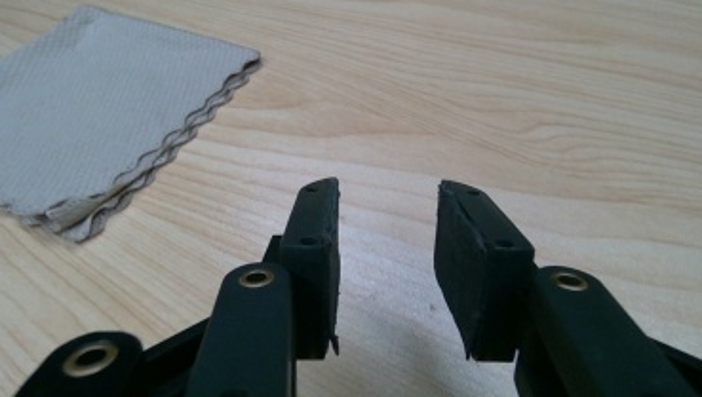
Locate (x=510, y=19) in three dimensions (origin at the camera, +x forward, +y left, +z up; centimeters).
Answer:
(22.4, -8.7, 9.7)

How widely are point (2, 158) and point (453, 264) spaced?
207 millimetres

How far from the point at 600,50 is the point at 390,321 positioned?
0.174 m

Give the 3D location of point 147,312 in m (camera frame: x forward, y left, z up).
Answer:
(0.138, 0.068, -0.038)

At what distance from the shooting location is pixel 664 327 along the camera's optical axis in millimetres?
121

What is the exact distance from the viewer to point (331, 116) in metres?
0.188

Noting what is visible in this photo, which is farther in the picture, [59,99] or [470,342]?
[59,99]

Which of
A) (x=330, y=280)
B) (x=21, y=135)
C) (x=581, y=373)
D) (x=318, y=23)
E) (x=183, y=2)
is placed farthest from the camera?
(x=183, y=2)

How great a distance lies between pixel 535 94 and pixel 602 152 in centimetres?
4.1

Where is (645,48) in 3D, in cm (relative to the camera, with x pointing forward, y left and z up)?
(20.0, -14.5, 7.4)

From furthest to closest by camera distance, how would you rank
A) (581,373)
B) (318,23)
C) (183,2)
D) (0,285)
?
(183,2)
(318,23)
(0,285)
(581,373)

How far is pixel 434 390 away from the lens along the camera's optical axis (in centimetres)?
11.6

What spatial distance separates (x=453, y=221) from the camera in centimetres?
8.7

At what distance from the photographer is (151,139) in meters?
0.186

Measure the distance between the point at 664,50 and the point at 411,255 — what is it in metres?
0.170

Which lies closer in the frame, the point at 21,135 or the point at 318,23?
the point at 21,135

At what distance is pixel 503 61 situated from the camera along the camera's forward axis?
20.2cm

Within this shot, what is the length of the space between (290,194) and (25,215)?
0.351 ft

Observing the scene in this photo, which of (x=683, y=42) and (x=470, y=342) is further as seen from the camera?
(x=683, y=42)

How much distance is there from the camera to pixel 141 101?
0.204m

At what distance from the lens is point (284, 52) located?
22.1cm

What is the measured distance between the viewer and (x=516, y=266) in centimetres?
7.1

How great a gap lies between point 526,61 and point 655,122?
0.062 m
